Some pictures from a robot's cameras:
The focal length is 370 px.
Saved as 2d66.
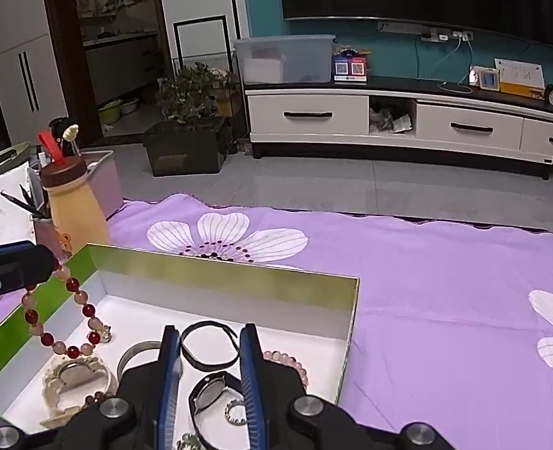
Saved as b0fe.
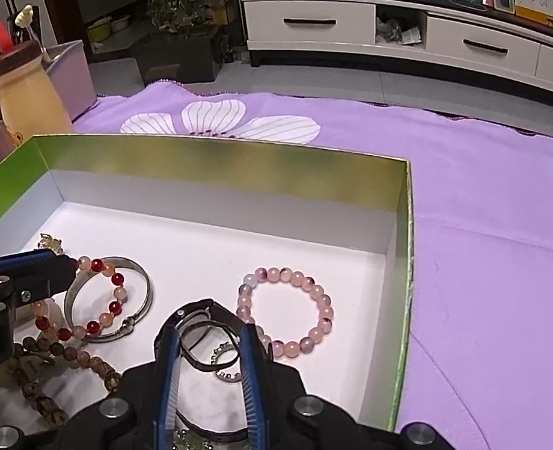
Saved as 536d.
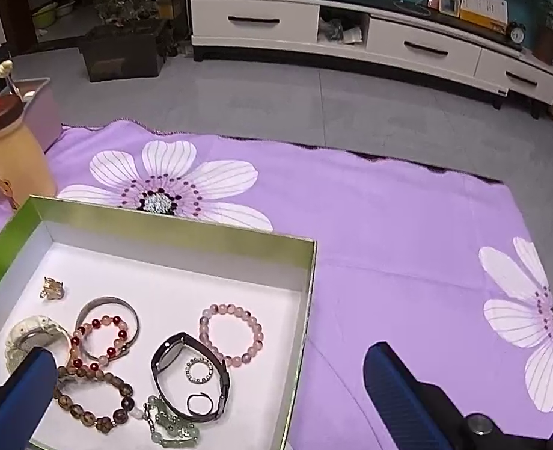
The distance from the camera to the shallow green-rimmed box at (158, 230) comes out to 31 cm.
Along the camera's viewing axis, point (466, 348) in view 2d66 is 30 cm out.
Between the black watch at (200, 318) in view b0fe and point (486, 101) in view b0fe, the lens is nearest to the black watch at (200, 318) in view b0fe.
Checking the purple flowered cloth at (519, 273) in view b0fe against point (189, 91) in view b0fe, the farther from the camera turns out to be point (189, 91) in view b0fe.
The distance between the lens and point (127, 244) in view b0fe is 25 cm.
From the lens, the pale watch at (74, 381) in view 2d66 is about 27 cm away.
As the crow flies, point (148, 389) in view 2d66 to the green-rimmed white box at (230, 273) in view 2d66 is 23 cm.
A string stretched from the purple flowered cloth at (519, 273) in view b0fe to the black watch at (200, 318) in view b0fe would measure 22 cm.
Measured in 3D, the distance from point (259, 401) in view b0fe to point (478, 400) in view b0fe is 15 cm.
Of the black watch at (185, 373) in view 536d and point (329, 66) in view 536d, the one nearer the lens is the black watch at (185, 373) in view 536d.
